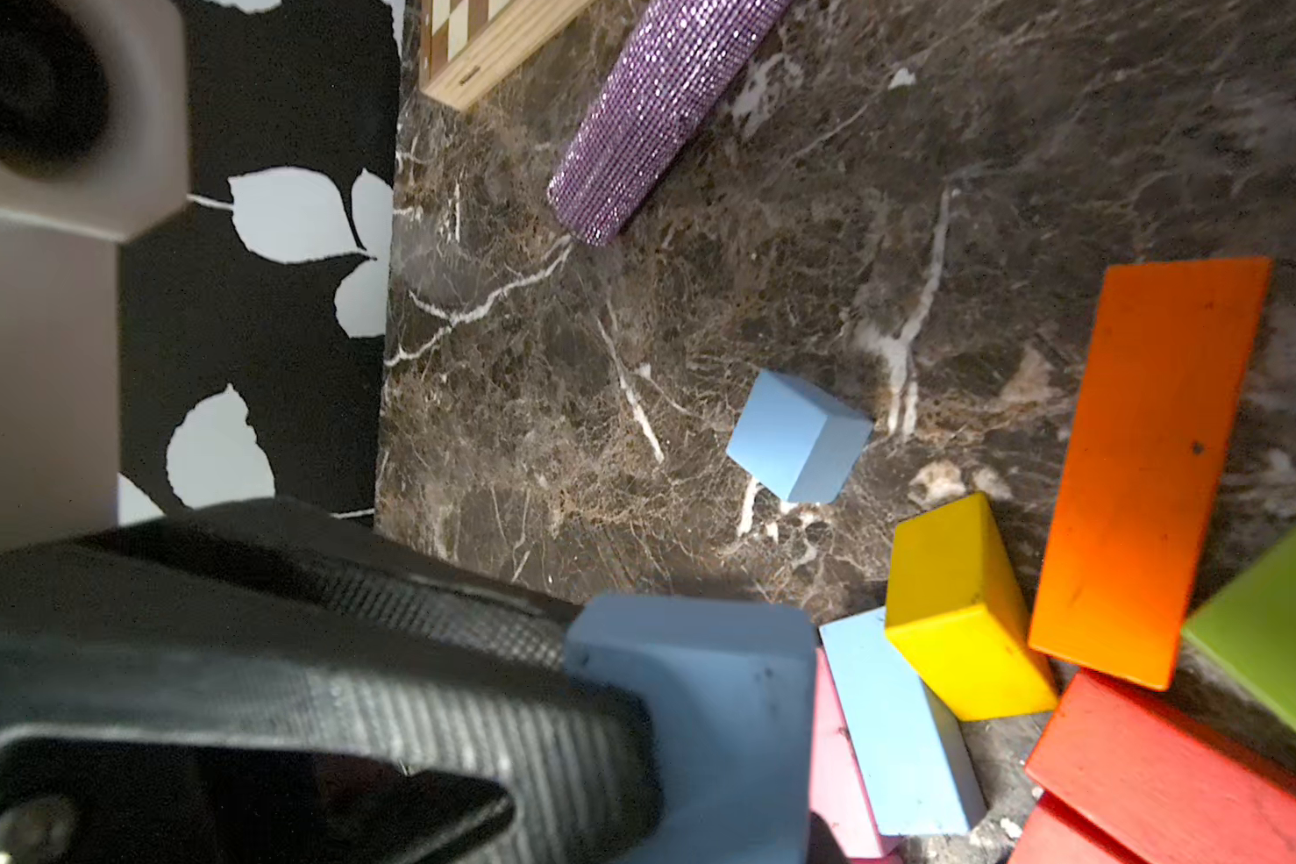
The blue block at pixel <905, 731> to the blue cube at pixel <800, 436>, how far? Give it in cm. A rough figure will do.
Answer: The 3D distance between the blue block at pixel <905, 731> and the blue cube at pixel <800, 436> comes to 9 centimetres.
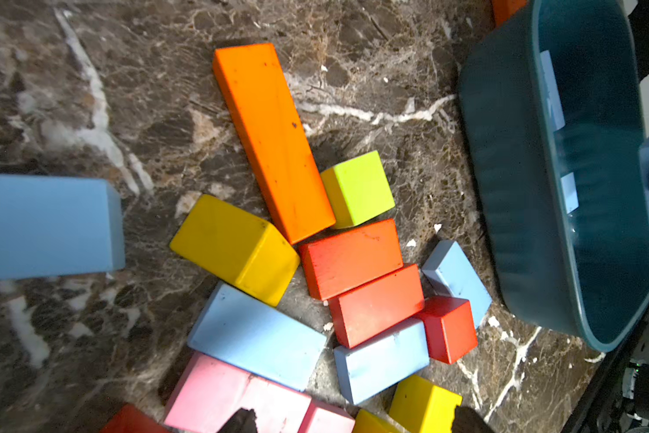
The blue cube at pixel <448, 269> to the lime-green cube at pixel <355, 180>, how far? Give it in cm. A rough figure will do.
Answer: The 3D distance between the blue cube at pixel <448, 269> and the lime-green cube at pixel <355, 180> comes to 10 centimetres.
